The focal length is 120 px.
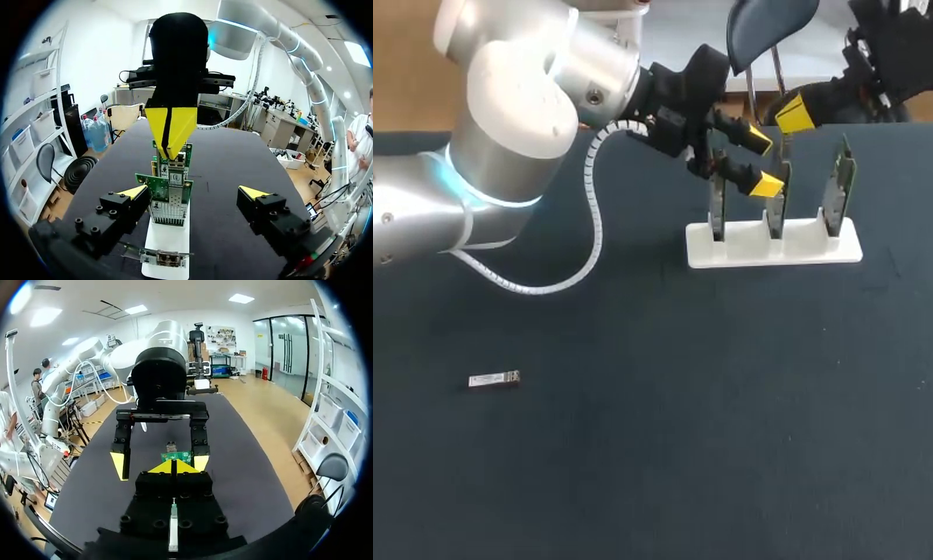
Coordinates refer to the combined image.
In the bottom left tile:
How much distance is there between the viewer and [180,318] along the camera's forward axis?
295.8 centimetres

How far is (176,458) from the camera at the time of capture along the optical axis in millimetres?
184

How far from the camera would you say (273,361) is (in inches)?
112.07

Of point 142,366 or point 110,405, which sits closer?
point 142,366

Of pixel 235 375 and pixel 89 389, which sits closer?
pixel 235 375

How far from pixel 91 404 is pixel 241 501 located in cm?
345.6

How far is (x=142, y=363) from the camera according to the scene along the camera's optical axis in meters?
0.124

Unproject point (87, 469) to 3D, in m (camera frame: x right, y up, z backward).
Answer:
(-0.322, -0.188, -0.317)

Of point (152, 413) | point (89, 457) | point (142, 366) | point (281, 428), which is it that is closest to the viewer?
point (142, 366)

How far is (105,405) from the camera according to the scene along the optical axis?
2.886 m

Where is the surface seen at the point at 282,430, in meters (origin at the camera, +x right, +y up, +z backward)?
(1.500, -0.204, -1.294)

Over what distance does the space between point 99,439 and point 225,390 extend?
2.763 m

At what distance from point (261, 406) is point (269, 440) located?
91.6 cm

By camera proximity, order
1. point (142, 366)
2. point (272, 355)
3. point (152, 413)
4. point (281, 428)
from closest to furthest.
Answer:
point (142, 366), point (152, 413), point (281, 428), point (272, 355)

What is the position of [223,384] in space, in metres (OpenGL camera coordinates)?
(1.204, 0.835, -3.052)

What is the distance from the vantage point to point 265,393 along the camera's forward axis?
2.358 metres

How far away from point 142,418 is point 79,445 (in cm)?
219.2

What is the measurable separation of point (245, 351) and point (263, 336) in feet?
3.116

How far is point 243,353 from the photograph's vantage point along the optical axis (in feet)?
11.372

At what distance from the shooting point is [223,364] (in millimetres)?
3604

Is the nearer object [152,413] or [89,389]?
[152,413]

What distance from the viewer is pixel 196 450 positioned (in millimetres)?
146

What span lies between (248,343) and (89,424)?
5.364 meters
